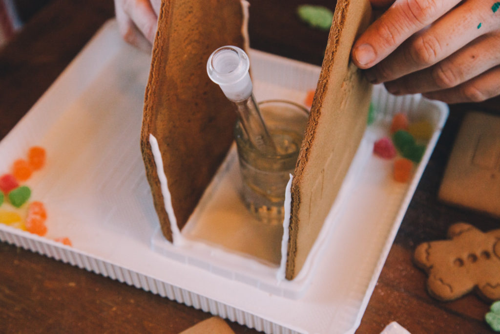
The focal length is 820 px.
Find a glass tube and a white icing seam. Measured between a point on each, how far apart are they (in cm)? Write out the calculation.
Glass tube: at (240, 93), depth ≈ 42.9 cm
White icing seam: at (165, 191), depth ≈ 46.7 cm
Difference in the image plane ≈ 6.7 cm
Depth difference = 46.7 − 42.9 = 3.8 cm
Straight-line distance = √(difference in the image plane² + depth difference²) = √(6.7² + 3.8²) = 7.7 cm
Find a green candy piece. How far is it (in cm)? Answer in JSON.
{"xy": [316, 16], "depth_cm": 63.3}
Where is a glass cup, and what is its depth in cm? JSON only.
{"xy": [270, 166], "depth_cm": 48.0}
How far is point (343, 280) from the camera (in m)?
0.486
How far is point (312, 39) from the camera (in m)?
0.624
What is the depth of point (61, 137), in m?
0.568
